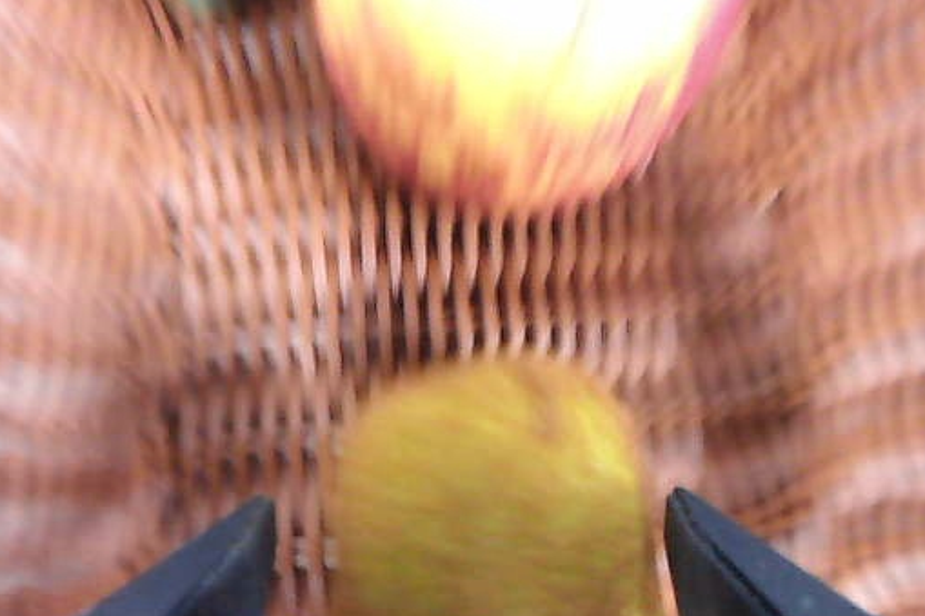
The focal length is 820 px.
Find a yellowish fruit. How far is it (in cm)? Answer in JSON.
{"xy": [497, 556], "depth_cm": 11.7}
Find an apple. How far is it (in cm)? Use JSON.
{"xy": [533, 29], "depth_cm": 11.7}
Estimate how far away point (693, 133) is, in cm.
18.6
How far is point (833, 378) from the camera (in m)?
0.167
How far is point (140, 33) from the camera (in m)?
0.170
